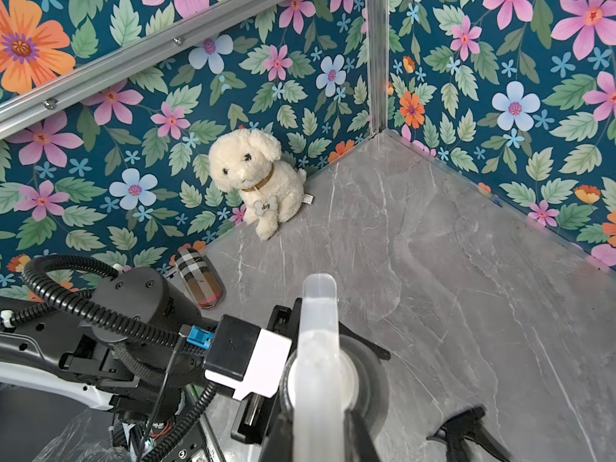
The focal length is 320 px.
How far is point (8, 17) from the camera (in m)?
0.418
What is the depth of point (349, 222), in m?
0.740
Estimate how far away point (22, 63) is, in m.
0.450
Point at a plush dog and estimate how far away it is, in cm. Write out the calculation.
Position in the image: (249, 167)
Edge pixels: (222, 135), (292, 216)
Size in the image = sqrt((292 - 222)**2 + (216 - 135)**2) = 107 px
Real size ~ 22.6 cm
Distance from the camera = focal length * real size / size in the image = 320 * 22.6 / 107 = 67.6 cm
